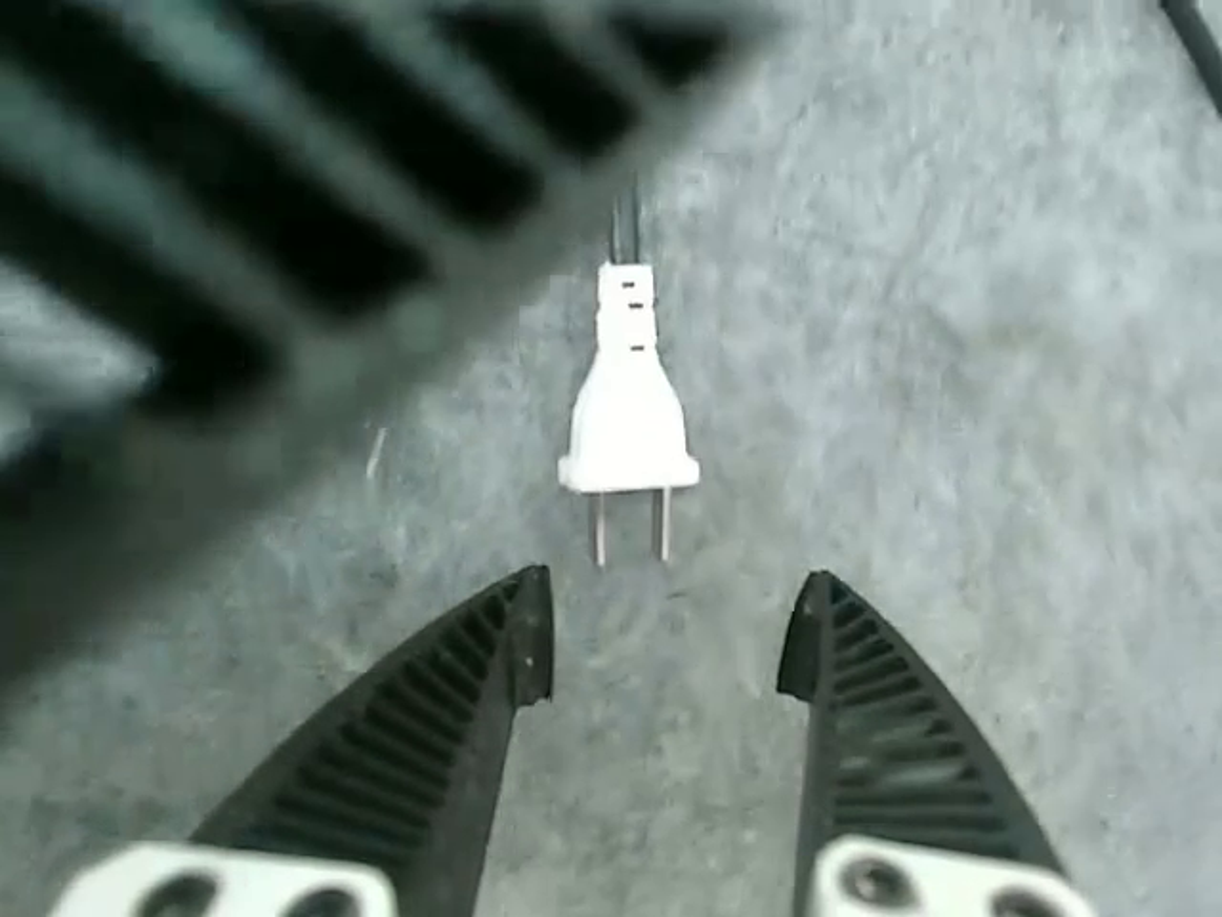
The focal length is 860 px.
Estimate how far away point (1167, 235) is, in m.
0.172
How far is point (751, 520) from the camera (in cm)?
16.6
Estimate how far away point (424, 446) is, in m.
0.150
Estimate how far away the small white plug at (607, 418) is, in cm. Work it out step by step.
True size ≈ 2.0 cm
Endpoints: (570, 428), (678, 402)
Size in the image = √((678 - 570)² + (428 - 402)²) = 111 px
Depth = focal length · true size / size in the image = 860 · 2.0 / 111 = 15.5 cm
